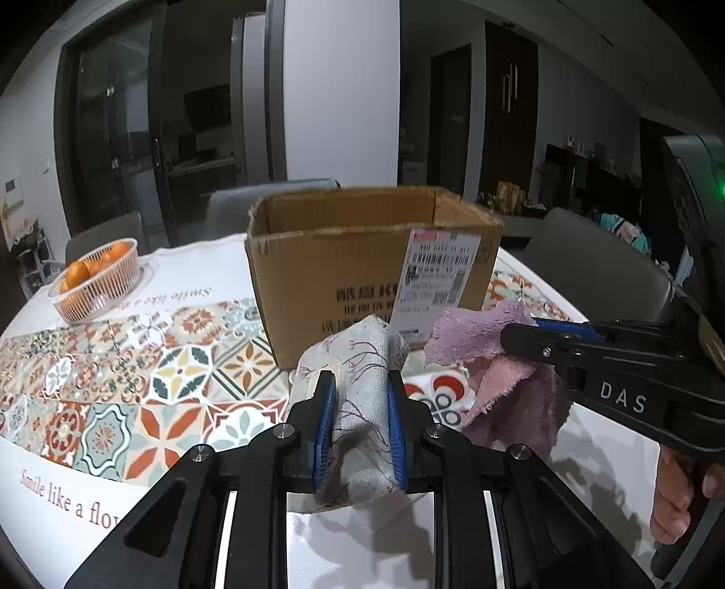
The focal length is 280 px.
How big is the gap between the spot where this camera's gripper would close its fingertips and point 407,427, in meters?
0.051

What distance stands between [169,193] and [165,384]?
1.491m

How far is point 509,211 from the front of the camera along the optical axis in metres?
2.070

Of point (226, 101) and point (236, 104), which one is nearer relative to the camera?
point (236, 104)

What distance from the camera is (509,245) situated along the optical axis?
224.3 centimetres

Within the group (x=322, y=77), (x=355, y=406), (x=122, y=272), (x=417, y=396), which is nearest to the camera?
(x=355, y=406)

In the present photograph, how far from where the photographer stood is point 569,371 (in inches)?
3.25

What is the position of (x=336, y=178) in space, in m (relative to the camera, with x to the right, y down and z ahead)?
(-0.115, -0.671, 1.328)

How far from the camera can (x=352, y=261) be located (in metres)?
0.219

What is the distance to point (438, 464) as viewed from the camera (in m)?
0.070

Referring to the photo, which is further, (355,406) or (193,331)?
(193,331)

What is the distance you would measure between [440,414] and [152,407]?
29.9cm

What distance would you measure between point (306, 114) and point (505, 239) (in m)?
1.932

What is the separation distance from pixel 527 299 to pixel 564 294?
145mm

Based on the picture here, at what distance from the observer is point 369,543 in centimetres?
14.5

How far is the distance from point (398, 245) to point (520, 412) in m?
0.156

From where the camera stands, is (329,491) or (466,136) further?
(466,136)

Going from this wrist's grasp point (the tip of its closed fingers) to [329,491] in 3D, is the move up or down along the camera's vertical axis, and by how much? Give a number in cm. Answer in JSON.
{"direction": "down", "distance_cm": 3.4}

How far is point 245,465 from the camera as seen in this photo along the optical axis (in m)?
0.062

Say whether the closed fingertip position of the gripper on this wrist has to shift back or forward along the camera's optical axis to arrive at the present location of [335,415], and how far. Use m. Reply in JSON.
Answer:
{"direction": "back", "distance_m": 0.030}

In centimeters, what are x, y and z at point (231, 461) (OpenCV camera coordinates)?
(-3.9, 4.6, 6.9)

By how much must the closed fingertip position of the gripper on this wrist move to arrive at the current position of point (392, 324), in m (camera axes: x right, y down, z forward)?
(0.033, -0.019, 0.140)

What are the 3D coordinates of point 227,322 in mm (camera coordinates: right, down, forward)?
(-178, 19, 347)

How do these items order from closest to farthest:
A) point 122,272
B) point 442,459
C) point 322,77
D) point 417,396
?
point 442,459 < point 417,396 < point 122,272 < point 322,77

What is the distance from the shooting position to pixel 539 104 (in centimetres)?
175.9

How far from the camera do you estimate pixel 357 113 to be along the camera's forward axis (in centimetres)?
114.0

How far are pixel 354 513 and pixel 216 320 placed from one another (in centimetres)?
30.1
